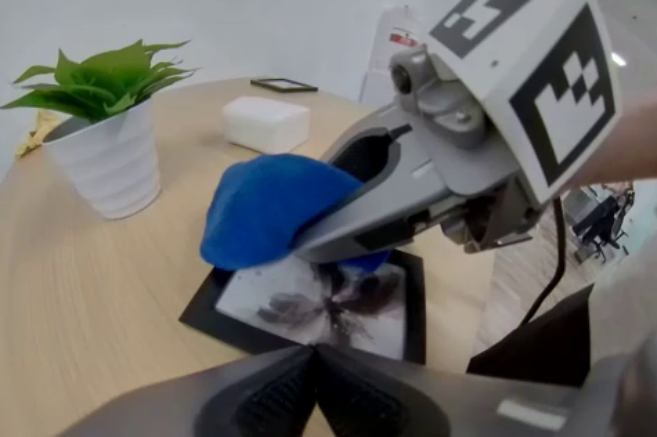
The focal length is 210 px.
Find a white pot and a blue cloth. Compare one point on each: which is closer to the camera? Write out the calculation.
White pot: at (121, 179), depth ≈ 14.1 cm
Blue cloth: at (266, 195), depth ≈ 11.3 cm
Compare the depths: 11.3 < 14.1
Answer: blue cloth
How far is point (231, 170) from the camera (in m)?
0.135
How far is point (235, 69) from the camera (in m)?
0.686
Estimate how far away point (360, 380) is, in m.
0.069
